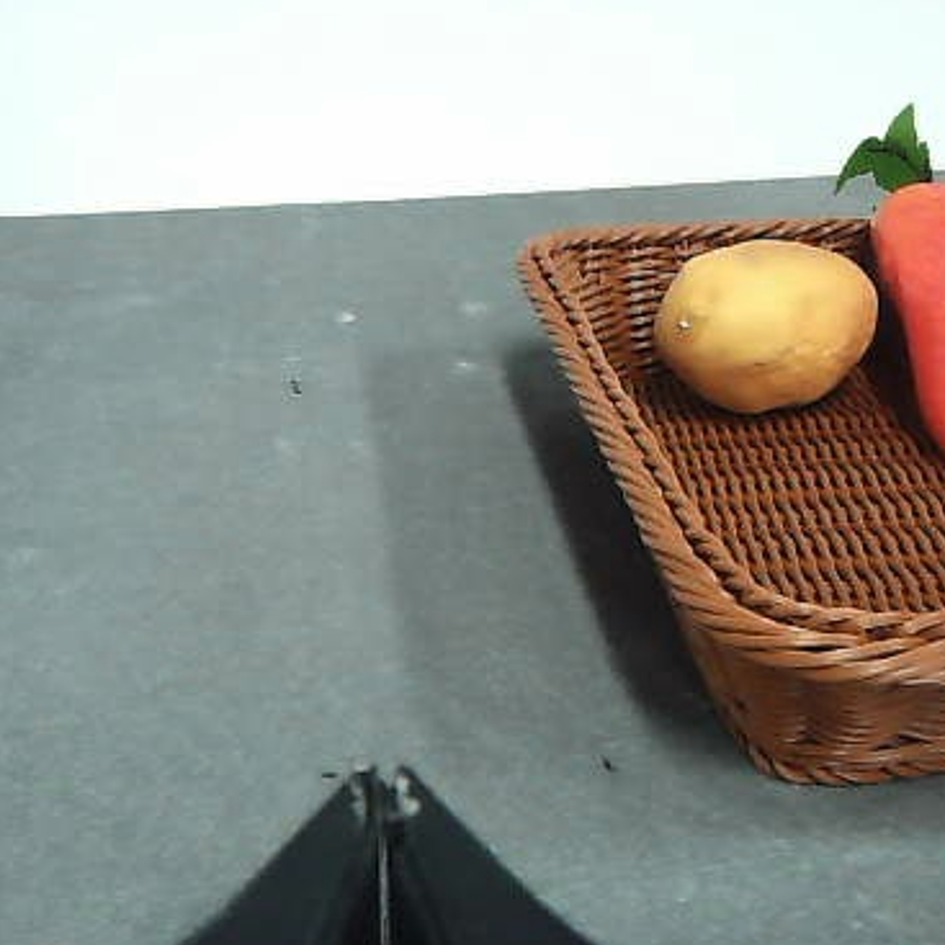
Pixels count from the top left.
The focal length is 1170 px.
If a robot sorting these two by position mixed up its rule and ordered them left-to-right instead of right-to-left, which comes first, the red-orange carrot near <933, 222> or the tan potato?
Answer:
The tan potato.
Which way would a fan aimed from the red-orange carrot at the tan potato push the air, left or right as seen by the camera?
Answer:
Left.
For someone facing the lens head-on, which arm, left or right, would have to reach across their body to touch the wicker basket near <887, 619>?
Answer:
Right.
